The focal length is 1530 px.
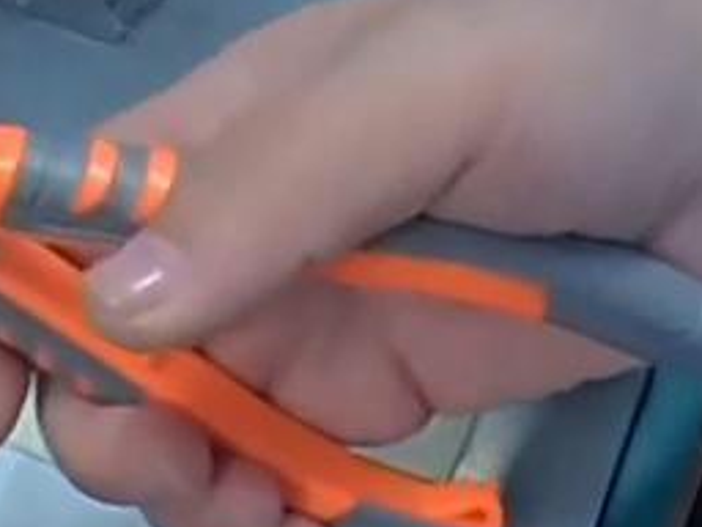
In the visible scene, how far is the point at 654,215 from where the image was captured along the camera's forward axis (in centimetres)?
22.6

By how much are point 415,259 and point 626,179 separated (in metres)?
0.032

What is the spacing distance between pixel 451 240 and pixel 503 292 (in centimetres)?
1.3

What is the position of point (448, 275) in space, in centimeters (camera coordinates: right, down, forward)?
(1.4, 0.2, 21.7)

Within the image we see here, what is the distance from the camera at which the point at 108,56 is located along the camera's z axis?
0.400 meters

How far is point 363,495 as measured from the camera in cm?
25.8

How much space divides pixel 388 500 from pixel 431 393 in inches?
0.80

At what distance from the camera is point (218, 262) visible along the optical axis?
19.0 cm

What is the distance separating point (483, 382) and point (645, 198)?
54mm

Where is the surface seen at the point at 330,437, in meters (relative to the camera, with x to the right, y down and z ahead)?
(-0.004, 0.030, 0.263)

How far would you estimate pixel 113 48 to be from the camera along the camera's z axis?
401mm

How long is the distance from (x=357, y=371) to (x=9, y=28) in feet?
0.611

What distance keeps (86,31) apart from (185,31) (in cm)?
2.7

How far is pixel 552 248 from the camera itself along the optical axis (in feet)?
0.706

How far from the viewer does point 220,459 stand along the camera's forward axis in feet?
0.794

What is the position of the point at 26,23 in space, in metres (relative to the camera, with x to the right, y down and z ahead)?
(-0.087, -0.064, 0.405)

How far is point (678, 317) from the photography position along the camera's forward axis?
0.225 metres

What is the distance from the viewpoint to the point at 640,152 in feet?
0.714
